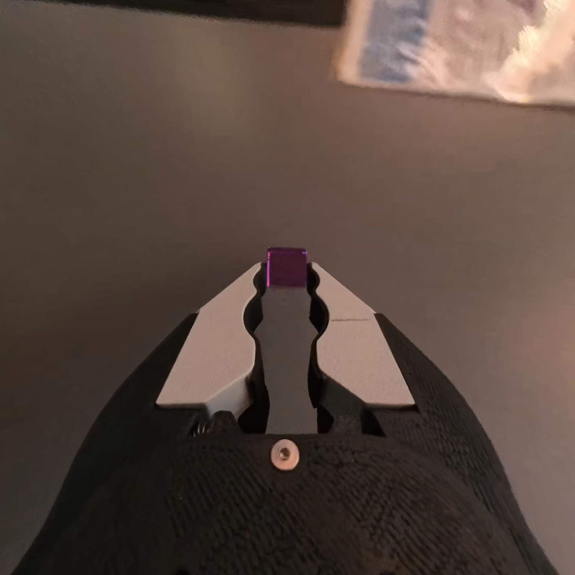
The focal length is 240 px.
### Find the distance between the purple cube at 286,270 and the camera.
14.2 centimeters

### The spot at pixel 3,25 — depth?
24.9 centimeters

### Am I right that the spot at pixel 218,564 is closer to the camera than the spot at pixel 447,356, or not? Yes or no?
Yes

